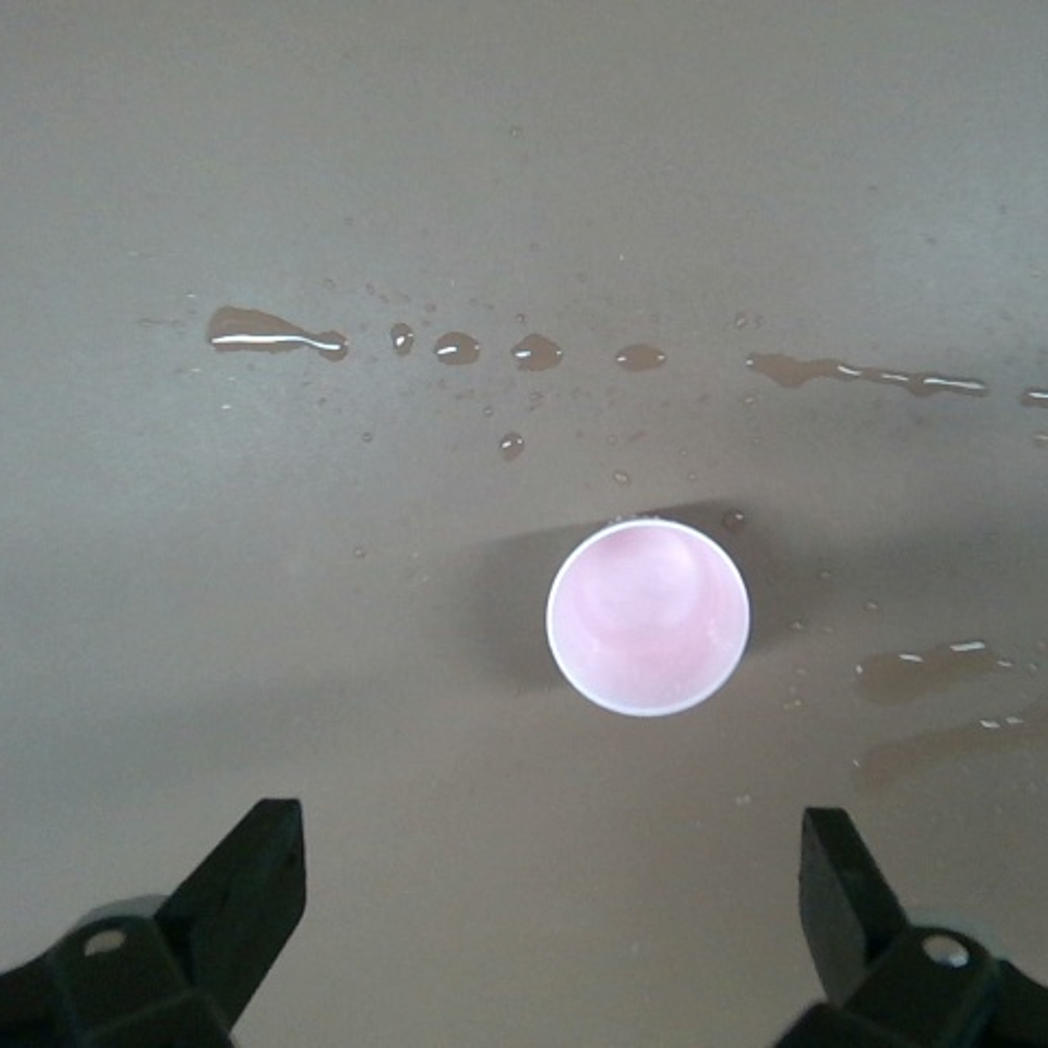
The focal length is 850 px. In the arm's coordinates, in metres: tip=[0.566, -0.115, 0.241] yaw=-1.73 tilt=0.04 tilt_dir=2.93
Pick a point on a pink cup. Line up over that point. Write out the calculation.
Pink cup: at (647, 605)
Where the gripper would land: (587, 601)
Offset right in the image ≈ 0.029 m
Offset up in the image ≈ -0.002 m
Image right, in the arm's axes = (cos(yaw), sin(yaw)) = (cos(-1.73), sin(-1.73)) = (-0.159, -0.987)
Image up, in the arm's axes = (-sin(yaw), cos(yaw)) = (0.987, -0.159)
Move = offset right · image right + offset up · image up = 0.029 · (-0.159, -0.987) + (-0.002) · (0.987, -0.159) = (-0.007, -0.028) m
Target = tip + move = (0.566, -0.115) + (-0.007, -0.028) = (0.559, -0.143) m
Length of the move = √((-0.007)² + (-0.028)²) = 0.029 m
Lined up to begin with (within 0.02 m)? 0.029 ≥ 0.02, so no
